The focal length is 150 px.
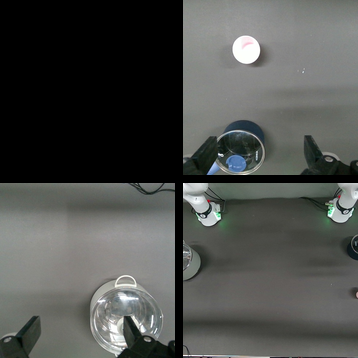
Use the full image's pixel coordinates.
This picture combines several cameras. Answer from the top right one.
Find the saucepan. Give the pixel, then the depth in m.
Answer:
(241, 147), 0.501 m

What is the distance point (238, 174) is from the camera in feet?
1.58

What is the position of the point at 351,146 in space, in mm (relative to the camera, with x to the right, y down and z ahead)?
(319, 231, 576)

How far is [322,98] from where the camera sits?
1.739 feet

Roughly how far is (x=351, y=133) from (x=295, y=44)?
0.40 meters

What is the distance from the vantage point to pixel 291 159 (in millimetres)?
585

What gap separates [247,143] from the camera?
1.655 feet

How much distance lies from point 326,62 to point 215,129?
1.525 ft

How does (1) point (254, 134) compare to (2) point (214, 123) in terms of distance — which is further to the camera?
(2) point (214, 123)

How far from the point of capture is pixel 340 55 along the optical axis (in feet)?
1.63

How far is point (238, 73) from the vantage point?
0.50 metres

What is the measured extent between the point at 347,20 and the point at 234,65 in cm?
39.4

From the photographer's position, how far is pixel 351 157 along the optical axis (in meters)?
0.59

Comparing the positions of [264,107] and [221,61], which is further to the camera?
[264,107]

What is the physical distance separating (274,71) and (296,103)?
0.465 ft

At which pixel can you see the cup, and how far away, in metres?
(246,50), 0.485 metres

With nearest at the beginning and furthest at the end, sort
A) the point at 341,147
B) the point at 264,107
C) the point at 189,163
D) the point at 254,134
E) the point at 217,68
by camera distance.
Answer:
the point at 189,163 → the point at 254,134 → the point at 217,68 → the point at 264,107 → the point at 341,147

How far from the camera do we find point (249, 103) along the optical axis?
0.53 m

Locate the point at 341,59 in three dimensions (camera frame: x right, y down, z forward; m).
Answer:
(0.238, -0.095, 0.499)
